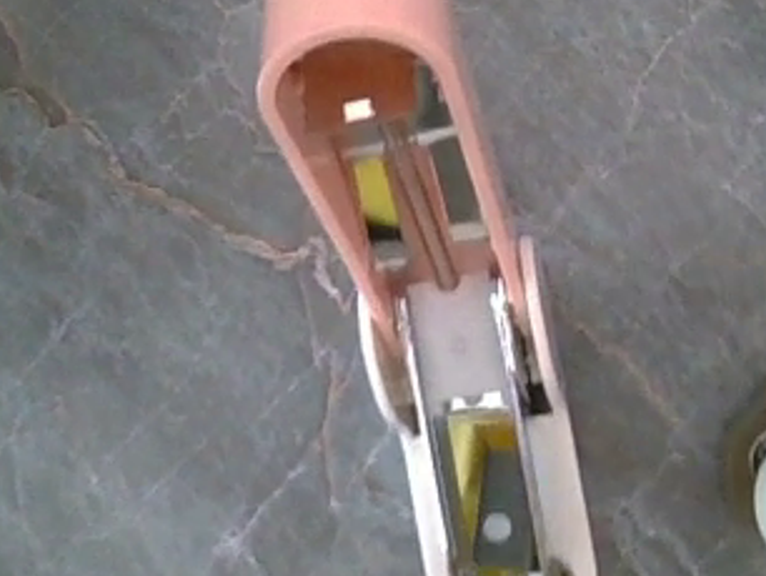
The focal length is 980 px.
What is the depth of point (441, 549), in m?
0.15
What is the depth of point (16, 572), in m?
0.18
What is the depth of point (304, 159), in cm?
11.4
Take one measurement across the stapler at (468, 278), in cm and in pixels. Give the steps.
Real size ≈ 2.8 cm
Opposite edges: (360, 316), (537, 255)
Size in pixels = sqrt((537 - 360)^2 + (316 - 255)^2) = 187 px
